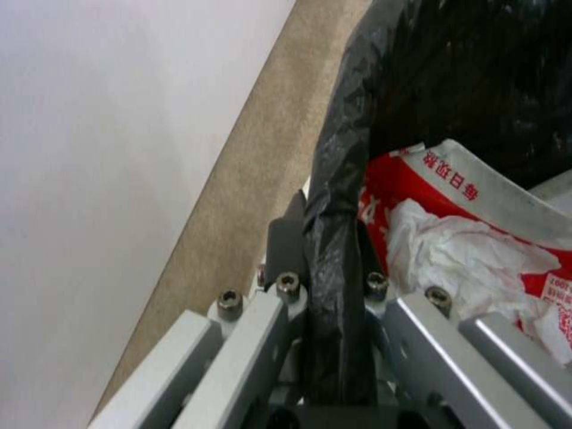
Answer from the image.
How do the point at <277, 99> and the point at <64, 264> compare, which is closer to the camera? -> point at <64, 264>
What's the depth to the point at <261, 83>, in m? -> 0.694
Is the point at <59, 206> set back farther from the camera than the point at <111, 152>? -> No
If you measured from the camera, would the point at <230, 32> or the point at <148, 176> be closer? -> point at <148, 176>
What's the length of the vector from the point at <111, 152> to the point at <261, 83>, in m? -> 0.439
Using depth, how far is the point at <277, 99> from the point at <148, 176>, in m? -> 0.370
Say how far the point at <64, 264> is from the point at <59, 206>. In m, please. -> 0.055
